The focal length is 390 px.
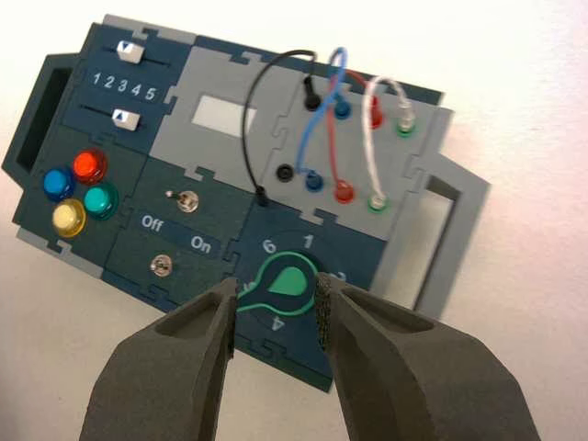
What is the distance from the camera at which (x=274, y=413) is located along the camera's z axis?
0.343 metres

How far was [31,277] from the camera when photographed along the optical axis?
1.347 ft

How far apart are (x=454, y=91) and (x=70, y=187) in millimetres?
344

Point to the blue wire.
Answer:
[317, 119]

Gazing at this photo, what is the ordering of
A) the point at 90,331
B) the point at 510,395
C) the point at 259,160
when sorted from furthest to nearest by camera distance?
the point at 90,331, the point at 259,160, the point at 510,395

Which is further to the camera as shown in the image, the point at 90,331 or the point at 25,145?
the point at 90,331

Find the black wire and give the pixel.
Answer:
(243, 124)

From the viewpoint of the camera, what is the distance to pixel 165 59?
31.7 centimetres

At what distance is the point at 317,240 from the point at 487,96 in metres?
0.208

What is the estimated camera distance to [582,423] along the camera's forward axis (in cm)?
30.9

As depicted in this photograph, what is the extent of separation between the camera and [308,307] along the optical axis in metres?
0.252

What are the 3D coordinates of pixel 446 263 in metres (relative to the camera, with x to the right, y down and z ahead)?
(0.096, 0.027, 0.260)

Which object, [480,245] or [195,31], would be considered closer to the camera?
[480,245]

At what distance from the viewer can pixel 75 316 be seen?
396mm

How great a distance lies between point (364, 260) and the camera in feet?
0.884

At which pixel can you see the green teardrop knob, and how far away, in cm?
[283,284], 25.5 cm

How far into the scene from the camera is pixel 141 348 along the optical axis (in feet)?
0.251

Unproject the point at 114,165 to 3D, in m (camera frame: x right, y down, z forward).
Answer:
(-0.151, -0.046, 0.313)

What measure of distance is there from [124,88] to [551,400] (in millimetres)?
420

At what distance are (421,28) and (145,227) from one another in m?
0.303
